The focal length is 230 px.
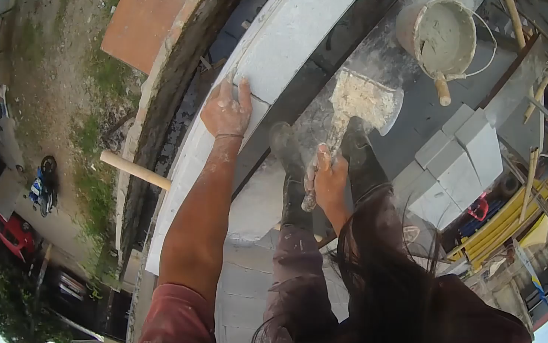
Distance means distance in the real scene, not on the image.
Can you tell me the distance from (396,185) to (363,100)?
936 millimetres

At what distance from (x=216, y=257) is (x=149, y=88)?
5.764ft

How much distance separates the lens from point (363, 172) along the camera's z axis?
2.203 feet

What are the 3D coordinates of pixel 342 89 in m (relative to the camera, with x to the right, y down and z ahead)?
(0.116, -0.138, 0.358)

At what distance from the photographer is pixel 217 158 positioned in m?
0.41

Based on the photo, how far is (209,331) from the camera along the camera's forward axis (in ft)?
0.70

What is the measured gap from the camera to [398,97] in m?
0.30

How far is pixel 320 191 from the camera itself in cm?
43.3

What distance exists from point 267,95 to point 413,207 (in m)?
0.97

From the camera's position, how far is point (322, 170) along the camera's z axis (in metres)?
0.42

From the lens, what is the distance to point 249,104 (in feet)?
1.43

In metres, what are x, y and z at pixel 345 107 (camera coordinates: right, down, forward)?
(0.121, -0.107, 0.363)

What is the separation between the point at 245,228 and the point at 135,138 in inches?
57.84

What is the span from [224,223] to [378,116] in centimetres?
30.3

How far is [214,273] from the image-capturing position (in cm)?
29.1

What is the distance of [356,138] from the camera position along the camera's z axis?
73.9cm

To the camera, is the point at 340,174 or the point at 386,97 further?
the point at 340,174

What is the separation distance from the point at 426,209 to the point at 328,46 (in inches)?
83.03

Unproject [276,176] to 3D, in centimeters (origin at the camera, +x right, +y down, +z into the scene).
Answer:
(0.9, 2.1, 103.5)
